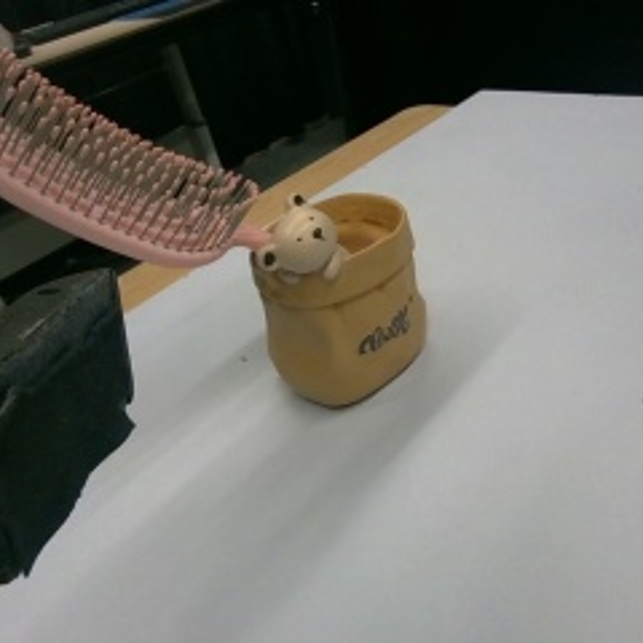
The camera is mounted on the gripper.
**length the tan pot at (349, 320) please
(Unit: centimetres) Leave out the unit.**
10.6

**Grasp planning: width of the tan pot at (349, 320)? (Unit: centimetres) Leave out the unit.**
7.4

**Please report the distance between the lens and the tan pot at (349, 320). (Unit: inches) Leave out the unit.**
10.3

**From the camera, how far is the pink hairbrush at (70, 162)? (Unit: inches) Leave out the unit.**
7.6

